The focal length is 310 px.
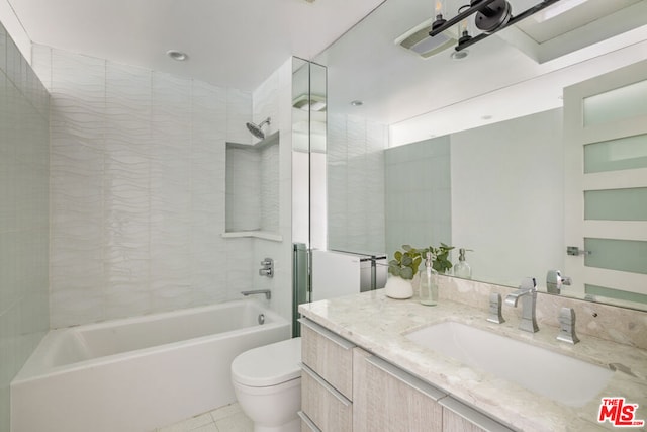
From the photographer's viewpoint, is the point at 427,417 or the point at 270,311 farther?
the point at 270,311

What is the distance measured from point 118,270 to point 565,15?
302cm

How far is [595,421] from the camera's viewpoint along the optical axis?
1.98 feet

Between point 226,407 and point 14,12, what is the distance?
9.00ft

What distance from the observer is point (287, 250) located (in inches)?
94.9

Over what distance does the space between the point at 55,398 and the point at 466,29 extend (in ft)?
8.92

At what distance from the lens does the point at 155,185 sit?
8.39 feet

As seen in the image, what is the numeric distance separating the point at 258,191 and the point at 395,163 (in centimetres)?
177

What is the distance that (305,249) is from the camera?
7.63ft

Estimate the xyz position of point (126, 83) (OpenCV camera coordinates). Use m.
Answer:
(-1.57, -1.06, 2.45)

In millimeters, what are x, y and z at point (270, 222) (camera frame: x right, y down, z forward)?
(-502, 57, 2895)

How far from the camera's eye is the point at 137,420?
1.81 meters

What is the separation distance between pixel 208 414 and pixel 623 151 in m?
2.48

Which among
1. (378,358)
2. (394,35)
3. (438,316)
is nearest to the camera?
(378,358)

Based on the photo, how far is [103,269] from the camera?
2.37m

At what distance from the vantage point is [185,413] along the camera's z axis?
194 cm

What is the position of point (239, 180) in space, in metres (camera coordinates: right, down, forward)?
(-0.85, -0.36, 3.08)

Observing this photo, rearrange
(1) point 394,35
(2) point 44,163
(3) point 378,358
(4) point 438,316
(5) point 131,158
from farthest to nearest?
(5) point 131,158, (2) point 44,163, (1) point 394,35, (4) point 438,316, (3) point 378,358

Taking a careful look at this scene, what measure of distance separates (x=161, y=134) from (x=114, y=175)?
1.63ft

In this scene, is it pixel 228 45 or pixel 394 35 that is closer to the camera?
pixel 394 35

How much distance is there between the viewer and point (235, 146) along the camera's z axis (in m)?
3.04

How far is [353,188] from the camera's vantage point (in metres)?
2.08

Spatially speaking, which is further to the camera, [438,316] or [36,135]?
[36,135]
